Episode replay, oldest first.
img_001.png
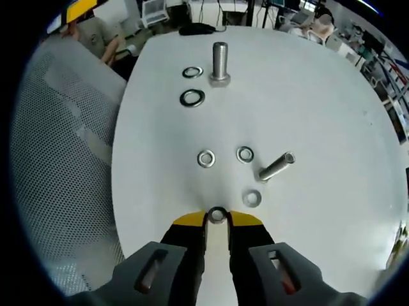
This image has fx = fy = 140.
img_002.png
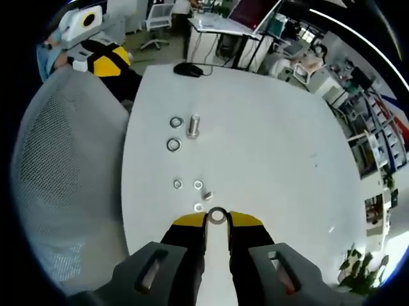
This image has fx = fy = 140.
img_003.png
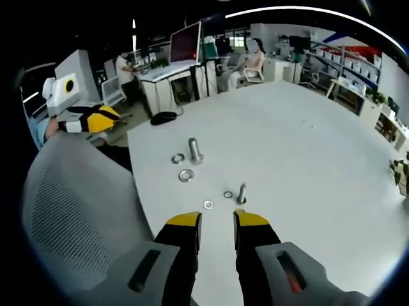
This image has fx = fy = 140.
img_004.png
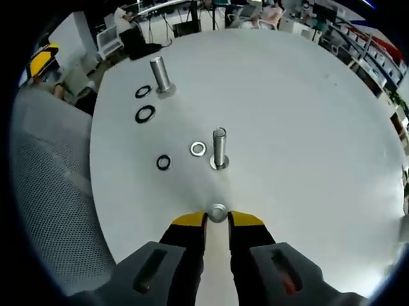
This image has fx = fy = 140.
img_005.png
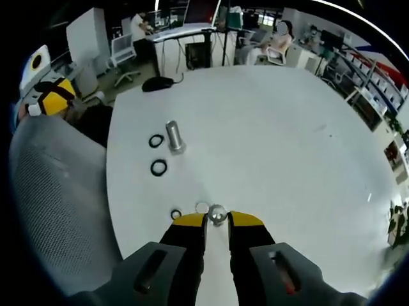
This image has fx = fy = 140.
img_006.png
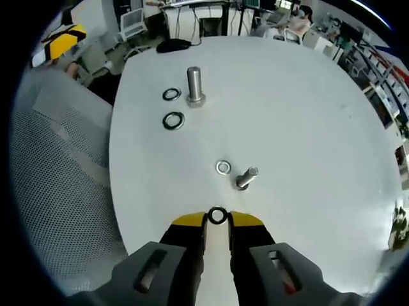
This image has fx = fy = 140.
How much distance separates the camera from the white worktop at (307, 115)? About 22.1 cm
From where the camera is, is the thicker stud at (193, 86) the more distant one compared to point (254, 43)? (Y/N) N
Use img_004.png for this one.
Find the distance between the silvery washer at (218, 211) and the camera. About 12.3 cm
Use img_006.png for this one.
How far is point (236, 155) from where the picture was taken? About 18.2 cm
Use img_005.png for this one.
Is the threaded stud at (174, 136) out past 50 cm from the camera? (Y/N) N
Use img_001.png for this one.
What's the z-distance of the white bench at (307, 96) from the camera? About 18.3 cm
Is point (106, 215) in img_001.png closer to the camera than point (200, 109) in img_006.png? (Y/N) Y
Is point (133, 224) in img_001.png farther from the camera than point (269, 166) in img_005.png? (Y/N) N
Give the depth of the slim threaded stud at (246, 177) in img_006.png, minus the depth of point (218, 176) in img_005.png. -10.5 cm
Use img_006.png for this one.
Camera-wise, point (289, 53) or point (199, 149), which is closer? Point (199, 149)
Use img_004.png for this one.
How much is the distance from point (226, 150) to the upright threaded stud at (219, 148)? About 4.9 cm
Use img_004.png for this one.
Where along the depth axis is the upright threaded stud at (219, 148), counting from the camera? About 10.4 cm
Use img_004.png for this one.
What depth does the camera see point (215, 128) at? About 16.5 cm
